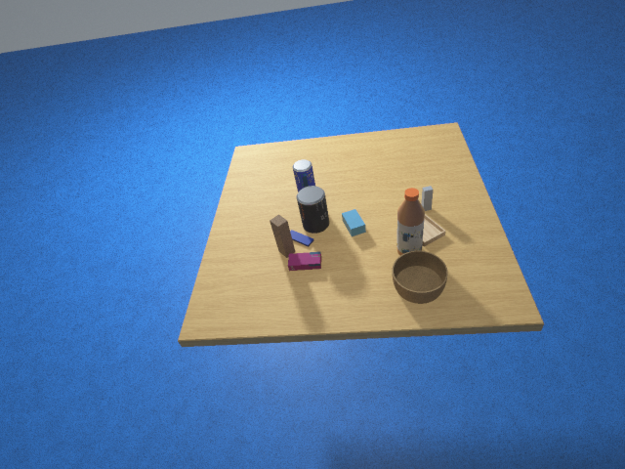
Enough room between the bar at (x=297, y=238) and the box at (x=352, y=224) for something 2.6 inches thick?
yes
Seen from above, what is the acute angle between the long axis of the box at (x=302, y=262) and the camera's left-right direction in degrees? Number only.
2
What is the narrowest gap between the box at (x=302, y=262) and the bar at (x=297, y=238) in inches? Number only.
1.5
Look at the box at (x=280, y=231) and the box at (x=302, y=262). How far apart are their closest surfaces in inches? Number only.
0.3
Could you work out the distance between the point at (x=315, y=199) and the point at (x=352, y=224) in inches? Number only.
4.6
